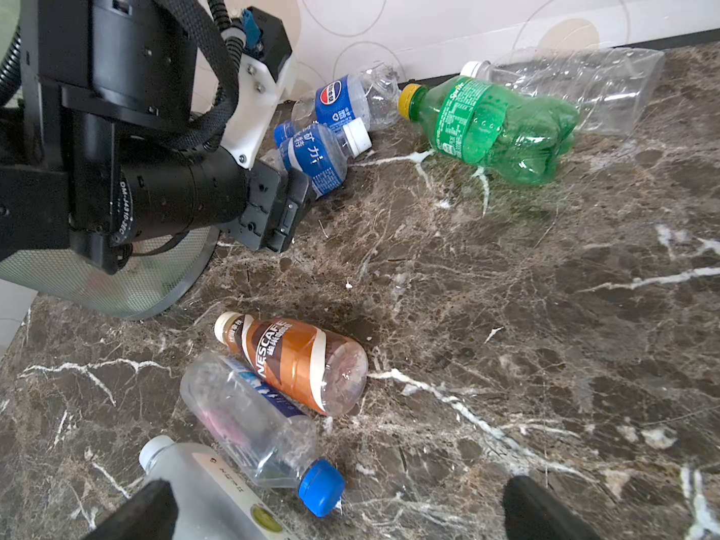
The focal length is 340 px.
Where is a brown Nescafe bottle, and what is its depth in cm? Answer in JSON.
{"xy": [295, 359], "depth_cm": 25.5}
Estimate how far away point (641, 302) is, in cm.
23.8
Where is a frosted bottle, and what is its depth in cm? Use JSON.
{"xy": [231, 527], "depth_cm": 24.4}
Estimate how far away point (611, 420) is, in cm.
22.1
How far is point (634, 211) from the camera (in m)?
0.261
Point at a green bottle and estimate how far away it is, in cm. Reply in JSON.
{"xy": [495, 125], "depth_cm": 27.5}
